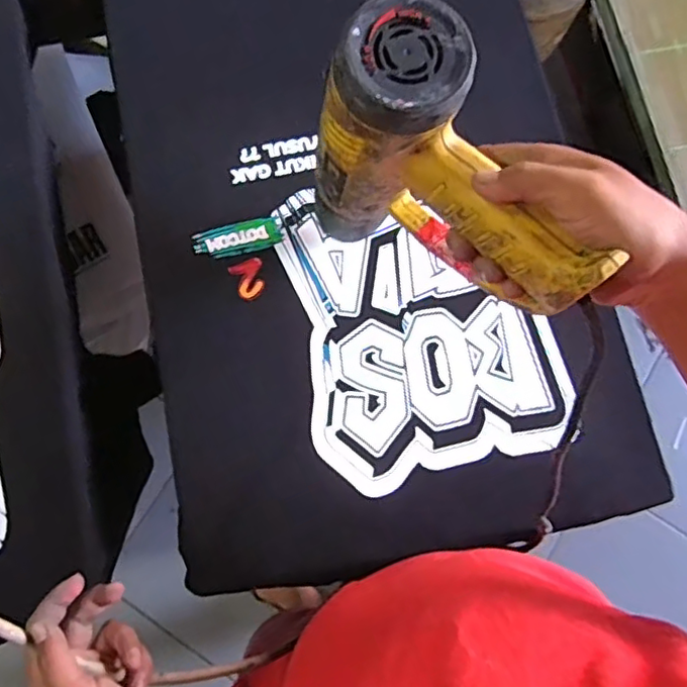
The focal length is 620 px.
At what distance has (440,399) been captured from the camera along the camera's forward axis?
1.771ft

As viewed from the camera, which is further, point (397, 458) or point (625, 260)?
point (397, 458)

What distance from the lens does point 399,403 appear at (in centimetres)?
53.4

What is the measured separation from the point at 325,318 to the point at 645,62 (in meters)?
0.40

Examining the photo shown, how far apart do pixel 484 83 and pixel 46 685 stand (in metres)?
0.63

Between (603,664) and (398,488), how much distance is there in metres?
0.22

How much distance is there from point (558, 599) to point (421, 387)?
0.20 meters

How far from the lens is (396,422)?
1.744 feet

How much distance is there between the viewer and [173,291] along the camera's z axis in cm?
53.5

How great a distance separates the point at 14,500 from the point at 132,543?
895mm

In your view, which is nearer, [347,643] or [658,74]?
[347,643]

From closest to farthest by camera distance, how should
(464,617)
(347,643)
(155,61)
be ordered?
(464,617)
(347,643)
(155,61)

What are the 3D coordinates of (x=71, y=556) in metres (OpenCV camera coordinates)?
(-0.226, 0.175, 0.491)

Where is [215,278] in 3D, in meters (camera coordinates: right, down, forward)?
(-0.116, -0.058, 0.544)

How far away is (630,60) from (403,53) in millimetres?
421

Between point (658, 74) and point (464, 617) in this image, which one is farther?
point (658, 74)

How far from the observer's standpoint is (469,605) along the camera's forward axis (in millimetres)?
365

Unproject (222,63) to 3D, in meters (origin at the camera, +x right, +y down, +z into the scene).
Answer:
(-0.120, -0.271, 0.594)

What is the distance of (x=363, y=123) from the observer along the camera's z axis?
324 millimetres

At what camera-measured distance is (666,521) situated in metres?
1.17

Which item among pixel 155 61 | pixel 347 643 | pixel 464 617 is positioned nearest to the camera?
pixel 464 617

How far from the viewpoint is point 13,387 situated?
506mm

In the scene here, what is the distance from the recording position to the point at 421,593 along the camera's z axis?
39.6cm
